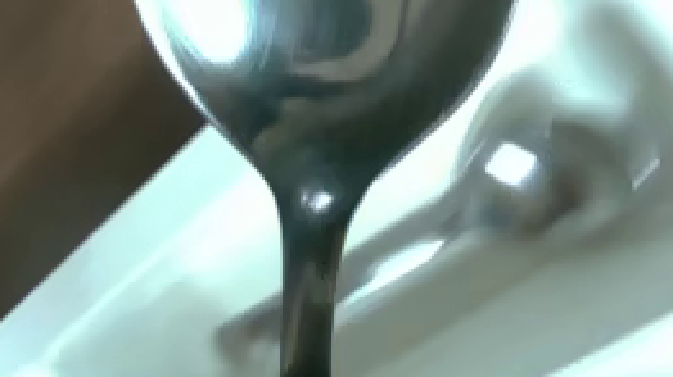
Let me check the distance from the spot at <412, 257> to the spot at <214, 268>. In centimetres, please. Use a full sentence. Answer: A string stretched from the spot at <412, 257> to the spot at <214, 268> would measure 8.3 centimeters.
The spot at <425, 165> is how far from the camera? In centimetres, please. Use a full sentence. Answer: The spot at <425, 165> has a depth from the camera of 26.9 centimeters.
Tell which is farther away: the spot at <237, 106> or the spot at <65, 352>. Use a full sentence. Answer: Of the pair the spot at <237, 106> and the spot at <65, 352>, the one farther out is the spot at <65, 352>.
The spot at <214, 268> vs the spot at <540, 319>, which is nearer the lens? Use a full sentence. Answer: In the comparison between the spot at <214, 268> and the spot at <540, 319>, the closer to the camera is the spot at <540, 319>.
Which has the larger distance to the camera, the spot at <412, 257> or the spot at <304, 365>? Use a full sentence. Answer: Comparing the spot at <412, 257> with the spot at <304, 365>, the object at greater depth is the spot at <412, 257>.
